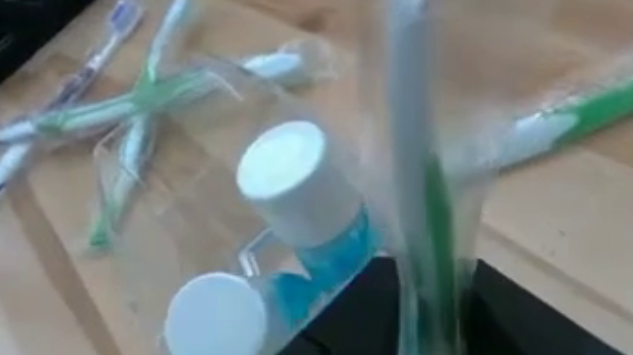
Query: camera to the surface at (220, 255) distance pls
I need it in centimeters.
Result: 27.6 centimeters.
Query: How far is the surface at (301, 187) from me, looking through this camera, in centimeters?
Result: Maybe 13.3 centimeters.
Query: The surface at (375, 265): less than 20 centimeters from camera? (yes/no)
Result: Yes.
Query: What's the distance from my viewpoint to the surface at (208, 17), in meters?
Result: Maybe 0.426 meters.
